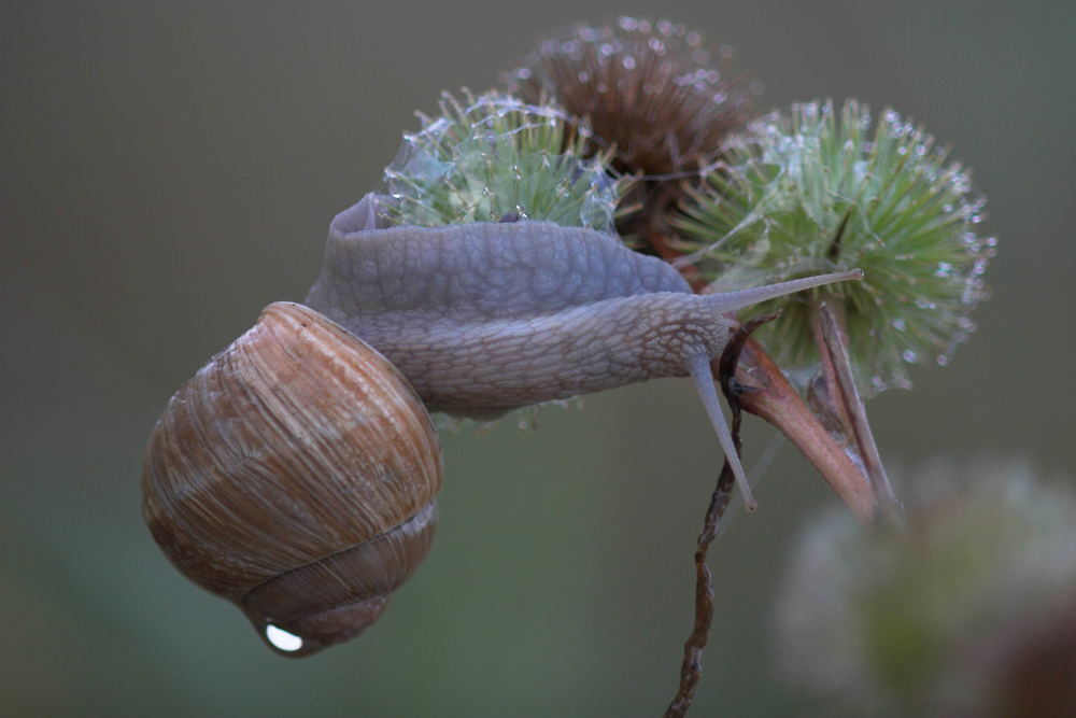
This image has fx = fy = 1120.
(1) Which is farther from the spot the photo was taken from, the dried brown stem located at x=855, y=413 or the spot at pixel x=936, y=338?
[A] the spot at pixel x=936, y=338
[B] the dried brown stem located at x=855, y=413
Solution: [A]
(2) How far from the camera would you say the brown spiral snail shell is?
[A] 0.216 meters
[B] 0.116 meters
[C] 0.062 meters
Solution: [B]
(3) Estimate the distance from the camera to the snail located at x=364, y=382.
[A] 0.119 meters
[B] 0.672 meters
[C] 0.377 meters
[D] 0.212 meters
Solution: [A]
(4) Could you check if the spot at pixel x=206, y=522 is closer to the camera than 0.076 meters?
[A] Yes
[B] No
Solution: [B]
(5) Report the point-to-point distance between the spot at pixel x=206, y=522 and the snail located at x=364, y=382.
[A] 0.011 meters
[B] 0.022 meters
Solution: [B]
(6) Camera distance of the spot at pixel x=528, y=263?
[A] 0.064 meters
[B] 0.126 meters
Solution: [B]
